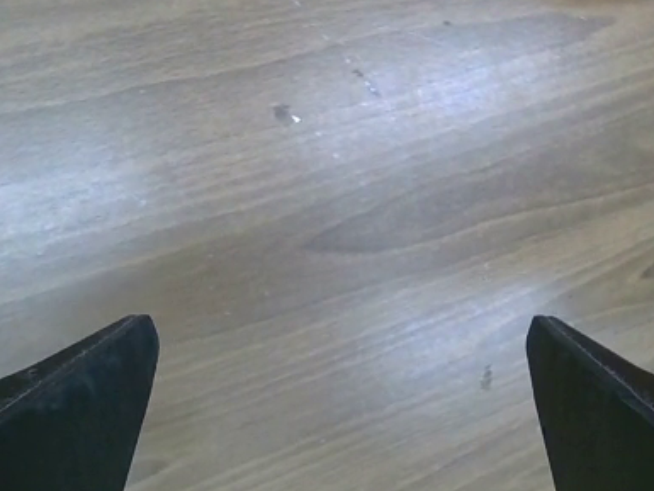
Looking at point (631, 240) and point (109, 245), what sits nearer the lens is point (109, 245).
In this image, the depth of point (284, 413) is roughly 287 millimetres.
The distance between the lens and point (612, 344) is 329 millimetres.
